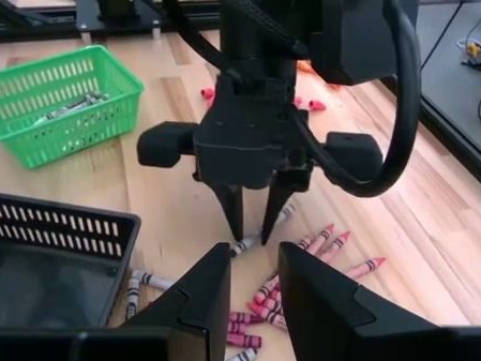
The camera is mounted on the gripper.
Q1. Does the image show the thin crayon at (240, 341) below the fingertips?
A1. Yes.

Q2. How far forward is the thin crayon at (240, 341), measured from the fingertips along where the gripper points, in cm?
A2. About 10.8 cm.

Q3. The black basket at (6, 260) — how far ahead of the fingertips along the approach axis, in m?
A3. About 0.156 m.

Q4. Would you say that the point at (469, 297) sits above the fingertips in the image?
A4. No.

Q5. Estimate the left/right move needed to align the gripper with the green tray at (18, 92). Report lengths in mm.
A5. Left: 247 mm.

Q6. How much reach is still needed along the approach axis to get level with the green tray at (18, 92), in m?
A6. About 0.311 m.

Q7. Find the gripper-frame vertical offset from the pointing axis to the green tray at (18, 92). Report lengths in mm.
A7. Up: 28 mm.

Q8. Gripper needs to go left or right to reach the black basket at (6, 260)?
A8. Left.

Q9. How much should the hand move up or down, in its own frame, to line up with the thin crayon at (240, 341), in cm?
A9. Down: 13.6 cm.

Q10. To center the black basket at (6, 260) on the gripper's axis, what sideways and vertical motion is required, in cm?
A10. Left: 19.5 cm / down: 9.7 cm.

